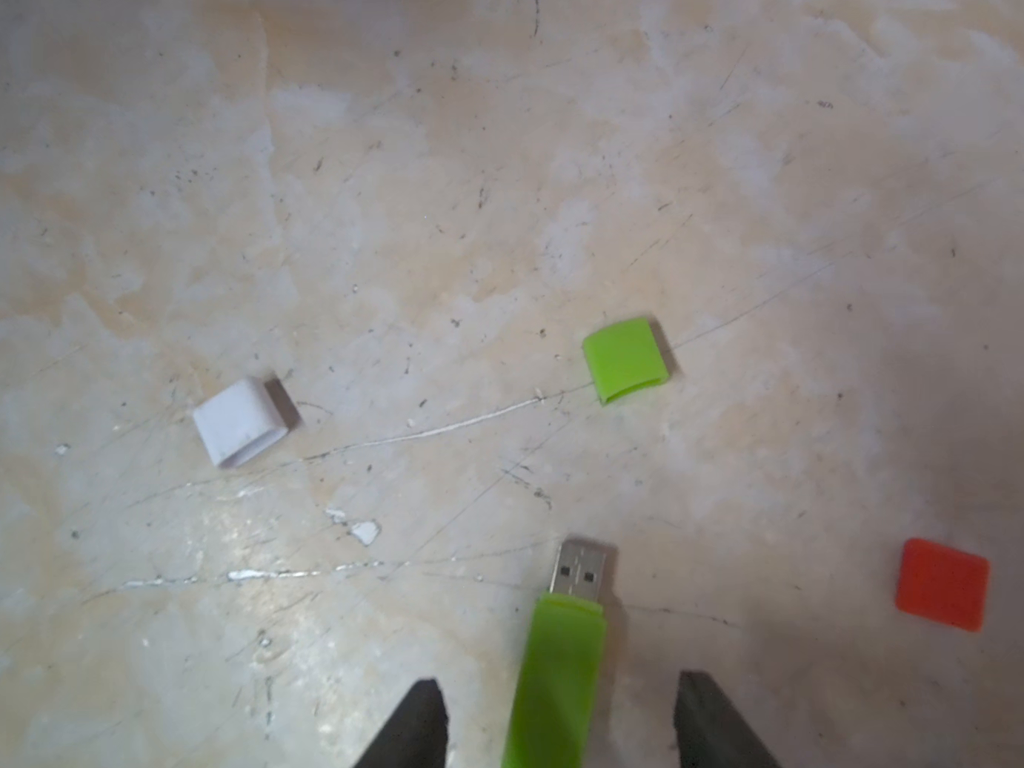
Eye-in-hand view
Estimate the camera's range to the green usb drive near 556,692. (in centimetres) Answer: 11.8 cm
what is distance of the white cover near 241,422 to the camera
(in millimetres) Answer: 131 mm
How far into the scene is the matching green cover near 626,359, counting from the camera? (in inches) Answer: 5.2 in
